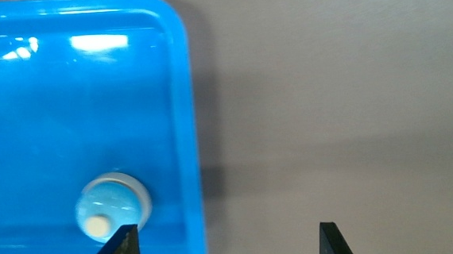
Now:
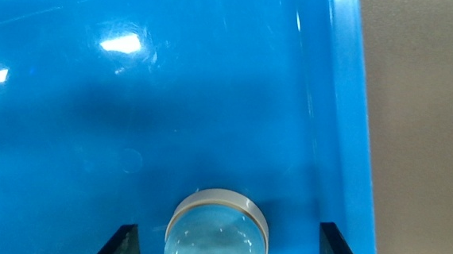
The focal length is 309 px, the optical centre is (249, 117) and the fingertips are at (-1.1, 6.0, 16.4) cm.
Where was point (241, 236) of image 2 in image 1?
[124, 201]
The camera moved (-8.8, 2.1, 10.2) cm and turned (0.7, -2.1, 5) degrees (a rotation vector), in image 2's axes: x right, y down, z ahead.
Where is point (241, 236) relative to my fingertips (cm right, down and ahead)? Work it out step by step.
Match in image 1: (124, 201)
Lens distortion: small
Without the rotation = (124, 201) rotated by (-0.7, 2.1, -5) degrees = (144, 214)
Parallax in x = 144 - 241 = -97 px
Pixels from centre = 144 - 249 = -105 px
Depth = (focal length × move right - pixels from centre × move ahead) / parallax = (309 × (-8.8) - (-105) × 10.2) / (-97) = (-2719.2 - (-1071)) / (-97) = -1648.2 / (-97) = 17.0 cm
Right of the camera = (x - centre x) × depth / focal length = (241 - 249) × 17.0 / 309 = -0.4 cm
Down from the camera = (y - centre y) × depth / focal length = (236 - 117) × 17.0 / 309 = 6.5 cm
Offset = (right, down, depth) - fingertips = (-0.4, 6.5, 17.0) - (-1.1, 6.0, 16.4) = (0.7, 0.5, 0.6) cm
Between the fingers? maybe
